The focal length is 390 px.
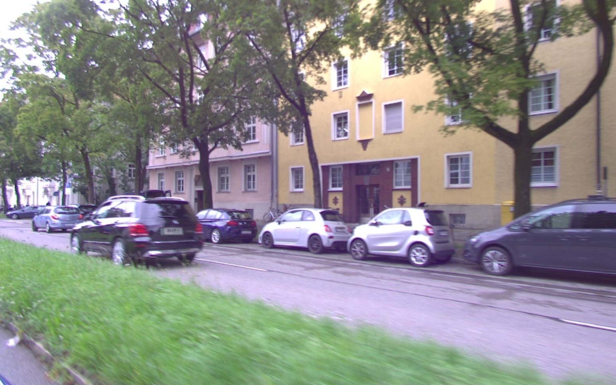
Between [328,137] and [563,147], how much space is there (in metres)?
12.8

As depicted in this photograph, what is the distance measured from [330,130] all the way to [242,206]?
9.85 meters

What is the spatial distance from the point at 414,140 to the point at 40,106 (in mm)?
30335

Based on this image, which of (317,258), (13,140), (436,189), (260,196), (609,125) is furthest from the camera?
(13,140)

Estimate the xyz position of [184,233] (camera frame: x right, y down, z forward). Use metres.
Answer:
(-2.51, 0.80, 8.07)

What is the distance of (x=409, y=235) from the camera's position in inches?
404

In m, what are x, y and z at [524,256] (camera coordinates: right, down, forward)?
(4.68, 1.36, 8.41)

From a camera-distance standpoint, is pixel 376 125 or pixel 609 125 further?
pixel 376 125

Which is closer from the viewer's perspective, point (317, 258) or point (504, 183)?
point (317, 258)

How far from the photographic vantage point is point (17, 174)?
43.7 metres

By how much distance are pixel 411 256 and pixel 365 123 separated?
14014 mm

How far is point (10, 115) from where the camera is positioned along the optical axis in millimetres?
35514

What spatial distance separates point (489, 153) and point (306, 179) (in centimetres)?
1154

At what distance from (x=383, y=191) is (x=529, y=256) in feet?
46.1

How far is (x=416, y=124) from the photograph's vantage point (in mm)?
20740

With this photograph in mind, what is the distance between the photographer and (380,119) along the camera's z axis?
22266 millimetres

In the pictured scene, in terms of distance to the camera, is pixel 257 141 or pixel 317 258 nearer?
pixel 317 258

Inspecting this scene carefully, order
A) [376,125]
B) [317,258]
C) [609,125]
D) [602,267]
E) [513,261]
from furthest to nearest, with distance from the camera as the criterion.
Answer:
1. [376,125]
2. [609,125]
3. [317,258]
4. [513,261]
5. [602,267]

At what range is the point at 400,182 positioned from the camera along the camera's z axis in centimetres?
2190

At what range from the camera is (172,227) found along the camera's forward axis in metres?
7.96

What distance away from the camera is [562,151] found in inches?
639

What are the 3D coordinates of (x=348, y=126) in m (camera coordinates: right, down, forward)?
(2.47, -3.87, 23.74)

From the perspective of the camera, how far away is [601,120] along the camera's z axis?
50.3ft
